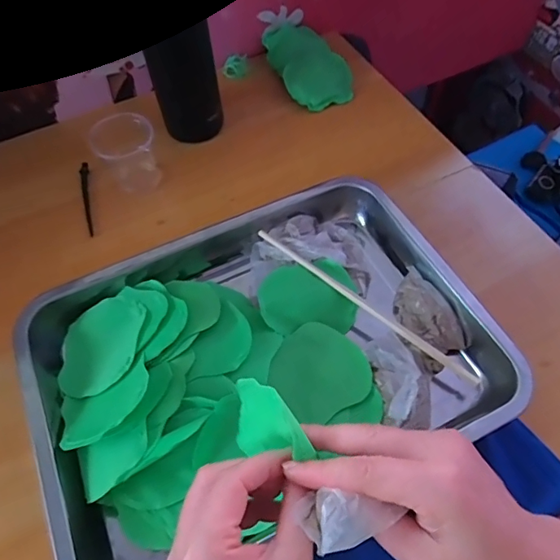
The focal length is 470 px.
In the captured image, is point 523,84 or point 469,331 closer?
point 469,331

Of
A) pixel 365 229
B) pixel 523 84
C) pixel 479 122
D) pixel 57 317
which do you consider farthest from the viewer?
pixel 479 122

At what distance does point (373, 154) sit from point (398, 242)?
0.151 meters

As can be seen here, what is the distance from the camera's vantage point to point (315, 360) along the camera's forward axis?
1.289 feet

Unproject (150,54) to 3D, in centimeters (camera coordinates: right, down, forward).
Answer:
(-14.6, -25.3, 52.9)

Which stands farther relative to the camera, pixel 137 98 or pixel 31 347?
pixel 137 98

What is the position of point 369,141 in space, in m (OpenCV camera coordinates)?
(0.107, -0.166, 0.564)

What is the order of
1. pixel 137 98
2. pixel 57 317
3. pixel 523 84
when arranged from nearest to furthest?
pixel 57 317
pixel 137 98
pixel 523 84

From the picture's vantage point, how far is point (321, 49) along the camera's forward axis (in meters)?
0.647

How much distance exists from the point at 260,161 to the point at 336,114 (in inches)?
5.10

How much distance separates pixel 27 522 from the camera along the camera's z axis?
0.350 meters

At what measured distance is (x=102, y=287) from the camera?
0.433 meters

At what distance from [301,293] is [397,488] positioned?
211 mm

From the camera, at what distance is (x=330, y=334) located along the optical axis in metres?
0.406

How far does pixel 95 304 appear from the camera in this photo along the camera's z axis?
42.7 centimetres

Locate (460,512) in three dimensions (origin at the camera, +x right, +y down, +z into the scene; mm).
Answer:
(84, 108, 219)

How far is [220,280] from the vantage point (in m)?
0.462

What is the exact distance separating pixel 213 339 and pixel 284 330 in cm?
6.0

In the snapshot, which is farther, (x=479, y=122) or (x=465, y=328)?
(x=479, y=122)

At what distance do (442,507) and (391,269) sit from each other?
264mm

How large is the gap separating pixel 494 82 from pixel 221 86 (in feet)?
2.530

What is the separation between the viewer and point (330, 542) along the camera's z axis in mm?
224

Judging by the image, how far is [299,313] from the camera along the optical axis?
0.408 m
